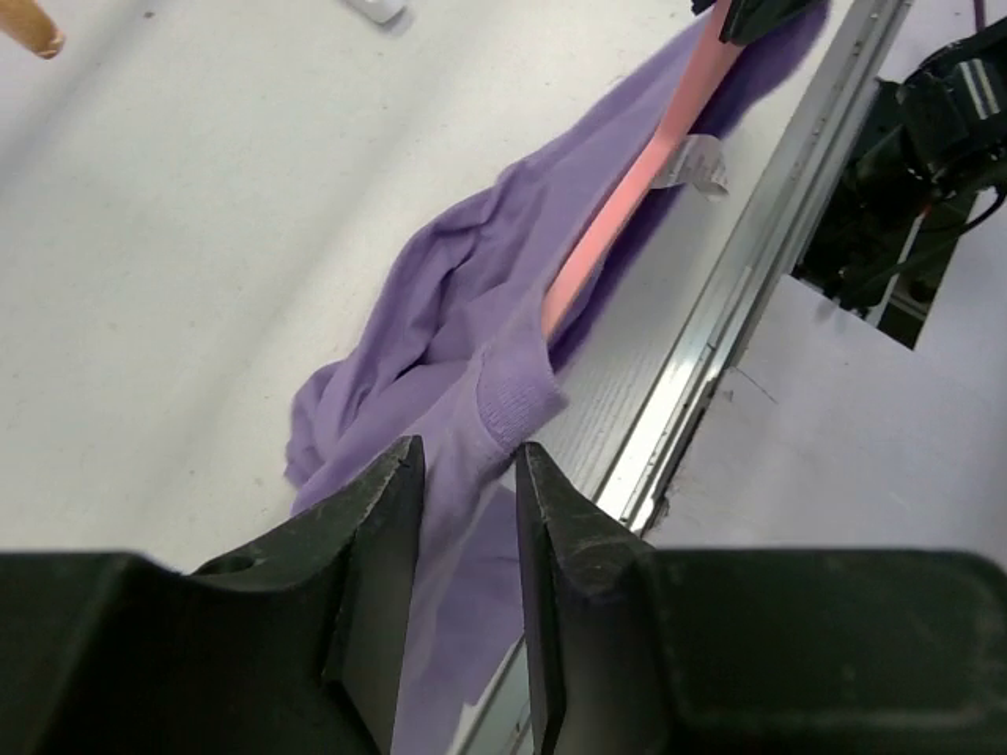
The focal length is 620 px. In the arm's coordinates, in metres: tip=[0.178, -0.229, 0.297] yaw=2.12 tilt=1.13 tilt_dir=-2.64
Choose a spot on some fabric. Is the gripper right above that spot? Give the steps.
Fabric: at (469, 389)
Going straight down, the gripper lands at: (469, 452)
Error right in the picture ≈ 0.000 m
Error up in the picture ≈ 0.015 m
Picture right, in the arm's axes = (cos(yaw), sin(yaw)) = (cos(2.12), sin(2.12)) = (-0.522, 0.853)
Picture up, in the arm's axes = (-sin(yaw), cos(yaw)) = (-0.853, -0.522)
Move = error right × picture right + error up × picture up = 0.000 × (-0.522, 0.853) + 0.015 × (-0.853, -0.522) = (-0.013, -0.008) m
Target = tip + move = (0.178, -0.229) + (-0.013, -0.008) = (0.165, -0.237) m
Distance to move = √((-0.013)² + (-0.008)²) = 0.015 m
Lined up (within 0.02 m)? 0.015 < 0.02, so yes
